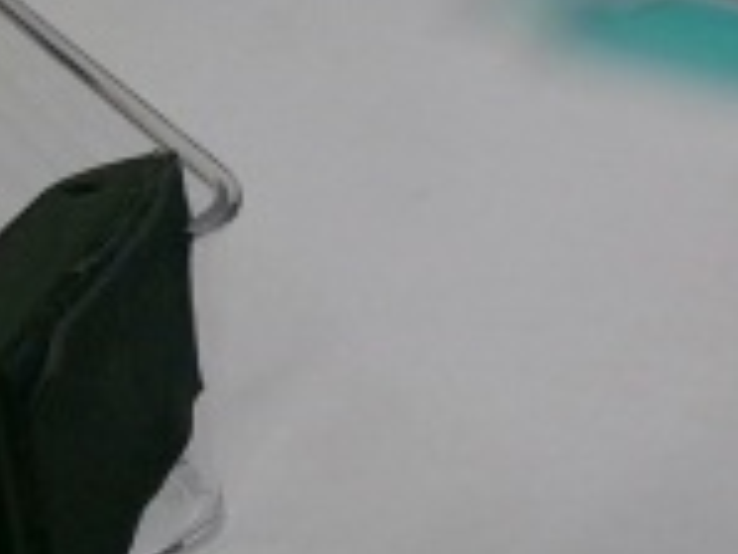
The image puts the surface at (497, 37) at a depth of 35.1 cm.
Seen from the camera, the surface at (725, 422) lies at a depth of 22.9 cm.
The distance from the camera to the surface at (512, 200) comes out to 28.4 cm.
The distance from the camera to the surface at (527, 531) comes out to 20.6 cm.
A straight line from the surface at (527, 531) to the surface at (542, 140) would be 13.5 cm long.
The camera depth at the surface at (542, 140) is 30.6 cm.
